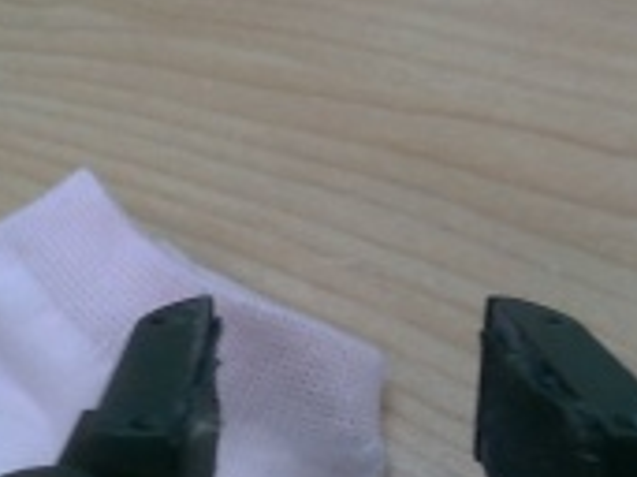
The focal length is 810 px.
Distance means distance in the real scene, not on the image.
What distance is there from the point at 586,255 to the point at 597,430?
0.084m

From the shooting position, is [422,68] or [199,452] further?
[422,68]

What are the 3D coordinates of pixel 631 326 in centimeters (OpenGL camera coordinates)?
(5.3, -1.5, -13.9)

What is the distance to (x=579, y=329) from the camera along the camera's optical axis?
0.091m

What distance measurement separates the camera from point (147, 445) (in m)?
0.069

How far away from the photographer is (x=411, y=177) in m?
0.168

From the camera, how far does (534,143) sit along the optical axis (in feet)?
0.557

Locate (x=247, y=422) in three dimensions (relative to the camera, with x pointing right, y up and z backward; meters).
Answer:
(-0.012, -0.031, -0.133)

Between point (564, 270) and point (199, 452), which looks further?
point (564, 270)

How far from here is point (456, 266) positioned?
0.152m

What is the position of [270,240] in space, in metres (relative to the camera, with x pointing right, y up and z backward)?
(-0.010, -0.001, -0.161)

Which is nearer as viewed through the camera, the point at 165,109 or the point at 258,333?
the point at 258,333

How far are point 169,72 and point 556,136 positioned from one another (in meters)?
0.092

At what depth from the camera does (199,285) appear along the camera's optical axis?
14.4 centimetres

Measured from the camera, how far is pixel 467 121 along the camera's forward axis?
17.6 cm

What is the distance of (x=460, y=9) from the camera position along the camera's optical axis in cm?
20.0

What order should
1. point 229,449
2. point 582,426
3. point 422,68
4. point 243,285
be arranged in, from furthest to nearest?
point 422,68
point 243,285
point 229,449
point 582,426

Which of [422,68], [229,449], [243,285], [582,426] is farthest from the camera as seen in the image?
[422,68]

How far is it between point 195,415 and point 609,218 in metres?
0.105

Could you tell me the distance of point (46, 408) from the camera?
12.5 cm

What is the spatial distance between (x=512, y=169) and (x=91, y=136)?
0.310ft

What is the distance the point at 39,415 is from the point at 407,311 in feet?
0.217

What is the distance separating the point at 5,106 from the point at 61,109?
15 mm
